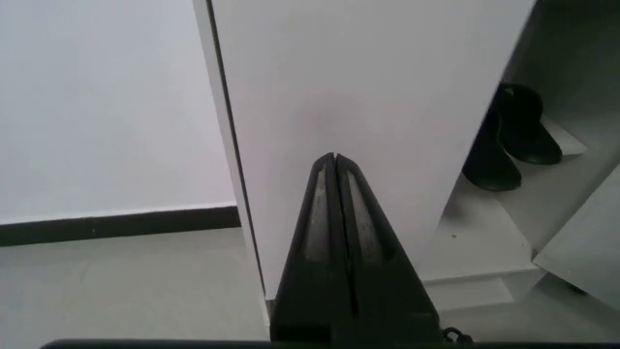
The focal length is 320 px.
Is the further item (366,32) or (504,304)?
(504,304)

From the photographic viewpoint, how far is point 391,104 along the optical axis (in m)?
0.254

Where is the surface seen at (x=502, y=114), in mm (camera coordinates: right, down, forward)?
(270, -89, 440)

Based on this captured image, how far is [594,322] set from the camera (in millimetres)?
591

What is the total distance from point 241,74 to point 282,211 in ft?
0.490

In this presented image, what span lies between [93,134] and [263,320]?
0.438m

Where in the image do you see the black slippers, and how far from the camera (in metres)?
(509, 145), 0.411 metres

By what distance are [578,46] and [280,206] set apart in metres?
0.458

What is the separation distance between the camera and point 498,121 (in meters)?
0.419

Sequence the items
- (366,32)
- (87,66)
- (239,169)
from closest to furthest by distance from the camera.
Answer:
(366,32), (239,169), (87,66)

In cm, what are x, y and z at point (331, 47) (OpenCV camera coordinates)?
(1.5, -8.8, 21.4)

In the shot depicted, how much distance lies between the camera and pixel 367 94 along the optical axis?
24.4cm

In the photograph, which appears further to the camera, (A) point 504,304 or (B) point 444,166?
(A) point 504,304

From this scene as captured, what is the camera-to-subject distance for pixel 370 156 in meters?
0.289

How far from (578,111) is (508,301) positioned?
360mm

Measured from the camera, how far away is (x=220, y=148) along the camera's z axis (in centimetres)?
58.5

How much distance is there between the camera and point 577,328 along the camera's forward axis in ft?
1.908

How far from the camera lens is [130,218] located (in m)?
0.670
